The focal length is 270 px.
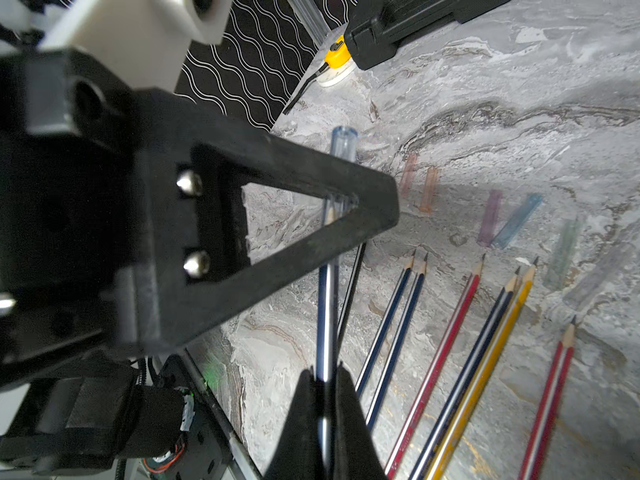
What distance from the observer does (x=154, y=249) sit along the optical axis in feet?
0.208

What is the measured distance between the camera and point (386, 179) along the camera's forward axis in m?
0.089

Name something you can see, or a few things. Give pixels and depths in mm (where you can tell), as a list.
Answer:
- dark blue pencil (327, 316): 91 mm
- clear protective cover (343, 143)

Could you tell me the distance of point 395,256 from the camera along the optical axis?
0.258m

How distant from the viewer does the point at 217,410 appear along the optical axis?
0.317m

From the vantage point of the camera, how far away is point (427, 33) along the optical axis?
1.303ft

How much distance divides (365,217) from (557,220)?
0.187 metres

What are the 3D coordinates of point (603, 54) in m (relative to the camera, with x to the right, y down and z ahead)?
(0.243, -0.148, 0.217)

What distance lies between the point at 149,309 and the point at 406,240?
23.2cm

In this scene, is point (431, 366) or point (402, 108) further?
point (402, 108)

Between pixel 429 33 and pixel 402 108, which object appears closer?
pixel 402 108

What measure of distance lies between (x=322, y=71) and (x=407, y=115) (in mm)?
289

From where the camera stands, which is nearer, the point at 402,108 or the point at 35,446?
the point at 35,446

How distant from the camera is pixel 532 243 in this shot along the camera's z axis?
19.0 cm

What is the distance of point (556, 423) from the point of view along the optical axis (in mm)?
145

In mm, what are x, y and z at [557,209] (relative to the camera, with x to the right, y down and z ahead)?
(174, -21, 189)

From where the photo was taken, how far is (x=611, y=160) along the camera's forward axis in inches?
7.10

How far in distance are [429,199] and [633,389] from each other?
178mm
